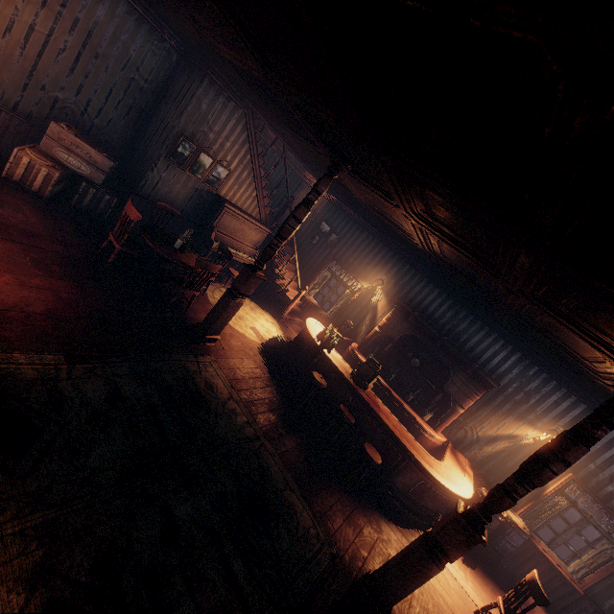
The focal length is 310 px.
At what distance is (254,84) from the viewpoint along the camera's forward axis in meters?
4.91

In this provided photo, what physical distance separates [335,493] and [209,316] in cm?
361

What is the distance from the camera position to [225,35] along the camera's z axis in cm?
376

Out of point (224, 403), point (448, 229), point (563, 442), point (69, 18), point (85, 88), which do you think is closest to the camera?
point (563, 442)

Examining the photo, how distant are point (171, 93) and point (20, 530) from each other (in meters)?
7.74

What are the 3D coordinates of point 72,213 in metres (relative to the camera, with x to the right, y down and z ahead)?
(-4.64, -1.85, 6.07)

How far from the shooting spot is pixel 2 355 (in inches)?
120

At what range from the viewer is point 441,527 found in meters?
3.39

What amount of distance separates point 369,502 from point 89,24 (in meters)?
9.89

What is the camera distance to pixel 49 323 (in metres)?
3.72

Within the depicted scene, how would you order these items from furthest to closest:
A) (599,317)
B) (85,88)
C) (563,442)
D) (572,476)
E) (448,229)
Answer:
(572,476), (85,88), (448,229), (563,442), (599,317)

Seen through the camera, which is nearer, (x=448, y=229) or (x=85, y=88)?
(x=448, y=229)

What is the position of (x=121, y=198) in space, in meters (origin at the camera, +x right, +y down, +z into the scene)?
(-4.20, -2.46, 6.95)

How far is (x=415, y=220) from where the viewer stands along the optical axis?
469cm

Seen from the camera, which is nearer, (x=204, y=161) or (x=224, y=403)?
(x=224, y=403)

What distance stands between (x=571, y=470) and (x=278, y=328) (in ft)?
24.5

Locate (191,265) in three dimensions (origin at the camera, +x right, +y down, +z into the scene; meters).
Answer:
(-2.23, -0.80, 5.91)

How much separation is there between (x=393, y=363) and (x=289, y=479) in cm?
524

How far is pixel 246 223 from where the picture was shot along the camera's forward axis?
855 centimetres

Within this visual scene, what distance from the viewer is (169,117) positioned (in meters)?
6.58

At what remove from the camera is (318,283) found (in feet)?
33.9

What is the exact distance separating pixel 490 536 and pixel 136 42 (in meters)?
12.4

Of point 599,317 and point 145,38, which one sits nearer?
point 599,317
